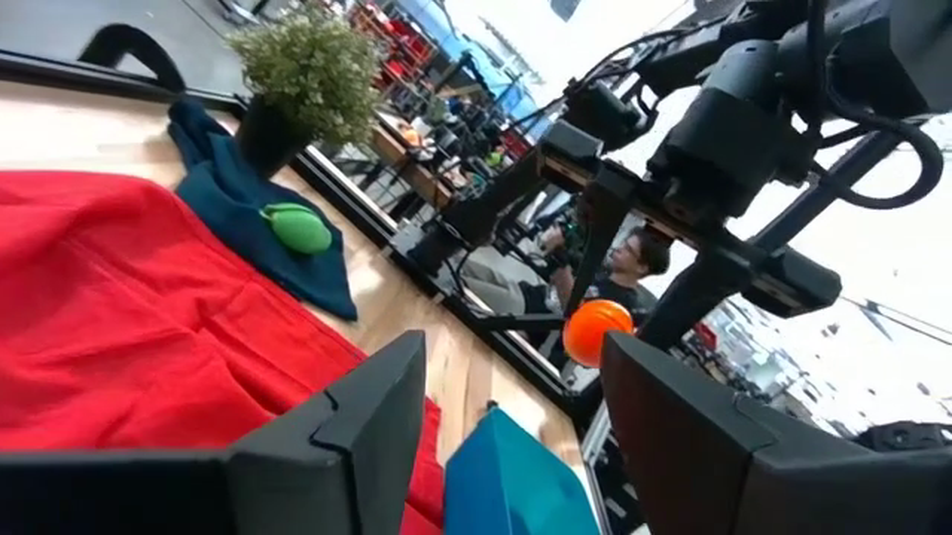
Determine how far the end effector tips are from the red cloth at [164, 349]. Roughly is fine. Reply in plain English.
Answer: The distance separating the red cloth from the fingertips is 27 centimeters.
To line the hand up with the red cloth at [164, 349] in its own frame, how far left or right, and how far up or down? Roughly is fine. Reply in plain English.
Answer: In the gripper's own frame, pointing the fingers straight at the red cloth at [164, 349] calls for a shift of 20 centimeters to the left and 9 centimeters down.
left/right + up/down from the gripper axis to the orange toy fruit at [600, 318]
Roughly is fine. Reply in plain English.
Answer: To line the gripper up with the orange toy fruit at [600, 318] in its own frame, it should move 6 centimeters to the right and 6 centimeters down.
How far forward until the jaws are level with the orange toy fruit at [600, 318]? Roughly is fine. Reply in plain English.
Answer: Projected onto the approach axis, the distance from the fingertips to the orange toy fruit at [600, 318] comes to 14 centimeters.
